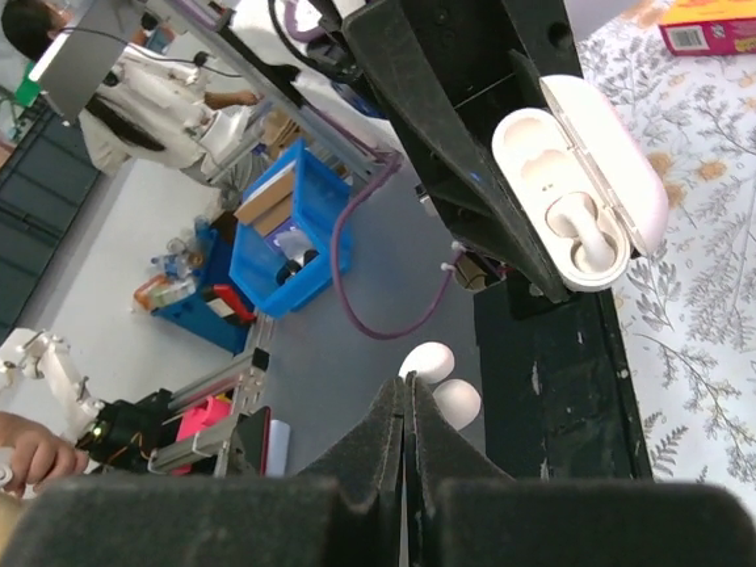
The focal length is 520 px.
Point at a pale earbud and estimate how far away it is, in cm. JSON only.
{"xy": [572, 215], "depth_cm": 16.1}
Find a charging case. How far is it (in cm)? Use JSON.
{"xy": [570, 156], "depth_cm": 16.9}
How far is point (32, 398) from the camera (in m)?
1.583
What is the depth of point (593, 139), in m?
0.153
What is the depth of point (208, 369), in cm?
207.5
